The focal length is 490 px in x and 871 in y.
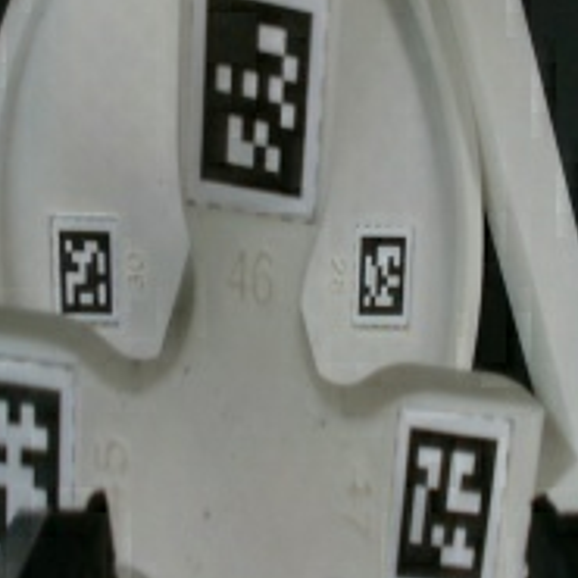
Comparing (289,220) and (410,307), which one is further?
(410,307)

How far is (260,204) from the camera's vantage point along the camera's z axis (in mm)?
98

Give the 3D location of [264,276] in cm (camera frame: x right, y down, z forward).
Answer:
(-0.5, -0.1, 10.0)

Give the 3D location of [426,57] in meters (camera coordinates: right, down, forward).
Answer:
(0.055, -0.052, 0.199)

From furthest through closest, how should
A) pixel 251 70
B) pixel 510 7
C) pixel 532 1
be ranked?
pixel 532 1
pixel 510 7
pixel 251 70

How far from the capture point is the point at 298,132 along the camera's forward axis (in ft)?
0.317

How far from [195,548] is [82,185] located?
0.122 m

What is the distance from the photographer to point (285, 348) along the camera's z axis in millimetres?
102

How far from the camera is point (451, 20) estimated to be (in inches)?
7.56

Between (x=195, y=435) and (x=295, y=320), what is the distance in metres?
0.025

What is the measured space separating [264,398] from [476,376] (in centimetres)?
5.1

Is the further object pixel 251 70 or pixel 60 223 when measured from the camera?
pixel 60 223

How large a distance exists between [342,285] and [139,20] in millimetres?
103

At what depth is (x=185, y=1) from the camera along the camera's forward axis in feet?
0.300

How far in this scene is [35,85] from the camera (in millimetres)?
190

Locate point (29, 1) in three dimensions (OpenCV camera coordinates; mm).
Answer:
(-93, -58, 177)

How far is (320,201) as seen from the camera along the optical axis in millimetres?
99

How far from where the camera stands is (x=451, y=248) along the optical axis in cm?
21.4

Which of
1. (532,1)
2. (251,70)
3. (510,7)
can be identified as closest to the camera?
(251,70)

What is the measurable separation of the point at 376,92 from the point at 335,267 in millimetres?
45

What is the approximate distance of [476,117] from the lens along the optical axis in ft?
0.652

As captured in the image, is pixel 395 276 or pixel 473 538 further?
pixel 395 276
